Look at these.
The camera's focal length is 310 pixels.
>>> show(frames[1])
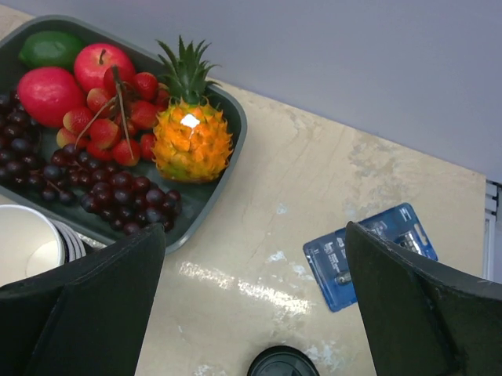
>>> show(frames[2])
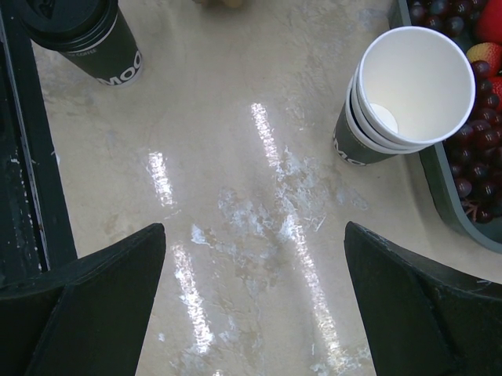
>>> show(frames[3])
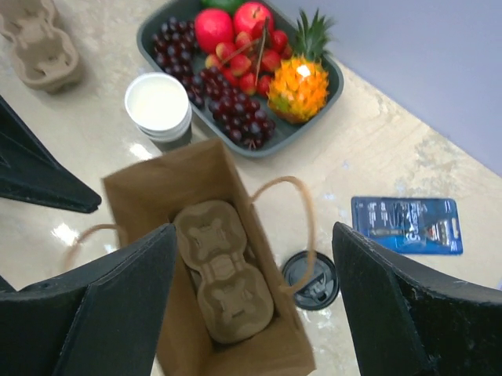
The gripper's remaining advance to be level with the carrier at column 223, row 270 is 5.2 inches.
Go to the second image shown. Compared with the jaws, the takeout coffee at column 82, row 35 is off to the left.
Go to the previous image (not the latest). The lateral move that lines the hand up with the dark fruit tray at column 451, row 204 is 7.4 inches to the right.
